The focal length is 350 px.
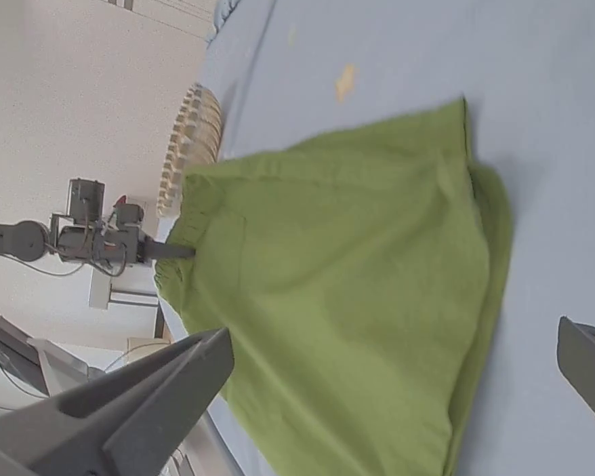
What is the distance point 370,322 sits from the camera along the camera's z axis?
8.11 inches

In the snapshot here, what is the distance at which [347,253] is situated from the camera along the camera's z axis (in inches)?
9.29

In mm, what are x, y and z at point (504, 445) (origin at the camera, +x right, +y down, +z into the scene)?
(87, 101, 135)

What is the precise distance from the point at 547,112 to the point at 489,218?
0.059 metres

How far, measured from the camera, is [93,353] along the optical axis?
10.645 feet

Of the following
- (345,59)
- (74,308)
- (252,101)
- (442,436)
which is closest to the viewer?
(442,436)

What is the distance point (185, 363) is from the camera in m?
0.084

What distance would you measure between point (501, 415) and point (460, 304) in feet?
0.187

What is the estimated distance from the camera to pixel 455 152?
6.73 inches

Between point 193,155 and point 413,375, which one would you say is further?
point 193,155

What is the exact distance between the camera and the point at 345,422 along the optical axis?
216 mm

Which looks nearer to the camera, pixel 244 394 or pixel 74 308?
pixel 244 394

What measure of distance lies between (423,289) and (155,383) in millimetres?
145

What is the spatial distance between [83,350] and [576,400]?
12.854 feet

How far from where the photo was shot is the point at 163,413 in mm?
73

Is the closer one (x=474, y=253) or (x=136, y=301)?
(x=474, y=253)

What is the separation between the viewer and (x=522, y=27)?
0.453ft

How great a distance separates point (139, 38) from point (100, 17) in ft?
1.128

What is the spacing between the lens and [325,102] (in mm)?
323

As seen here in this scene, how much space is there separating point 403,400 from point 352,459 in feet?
0.205

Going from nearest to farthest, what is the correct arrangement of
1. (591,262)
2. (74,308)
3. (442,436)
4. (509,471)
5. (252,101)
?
(591,262)
(509,471)
(442,436)
(252,101)
(74,308)

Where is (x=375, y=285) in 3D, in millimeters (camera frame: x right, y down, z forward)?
(46, 29, 209)

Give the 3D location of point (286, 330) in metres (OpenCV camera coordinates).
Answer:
(-0.010, 0.075, 0.292)
